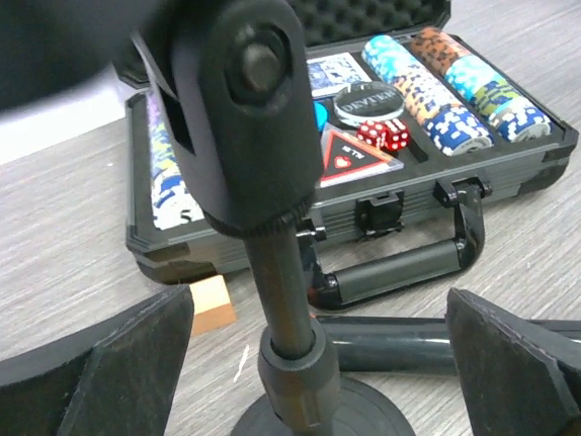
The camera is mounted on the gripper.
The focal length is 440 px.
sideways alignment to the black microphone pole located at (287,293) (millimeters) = 6 to the left
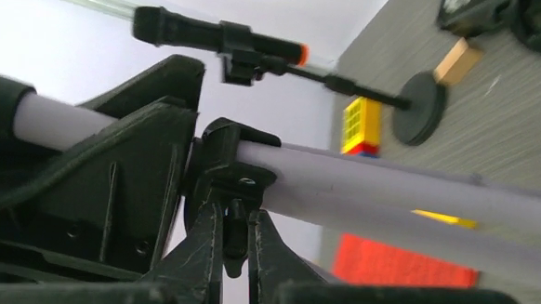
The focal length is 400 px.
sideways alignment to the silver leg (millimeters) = 65 to the right
